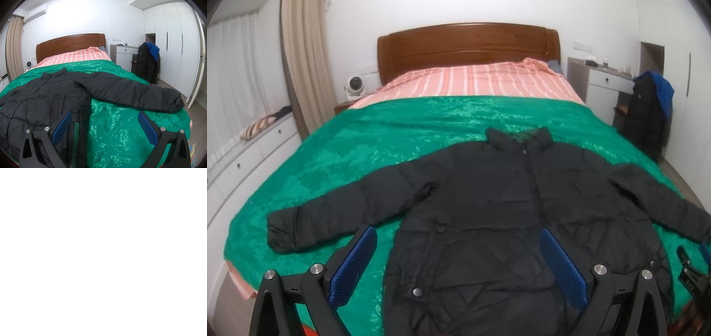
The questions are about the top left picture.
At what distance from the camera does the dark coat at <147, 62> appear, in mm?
1425
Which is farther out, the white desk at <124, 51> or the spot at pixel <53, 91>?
white desk at <124, 51>
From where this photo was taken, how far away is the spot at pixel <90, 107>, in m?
0.236
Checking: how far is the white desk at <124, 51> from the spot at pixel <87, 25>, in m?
1.183
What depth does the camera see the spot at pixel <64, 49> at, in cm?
159.0
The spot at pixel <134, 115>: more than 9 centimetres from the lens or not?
yes
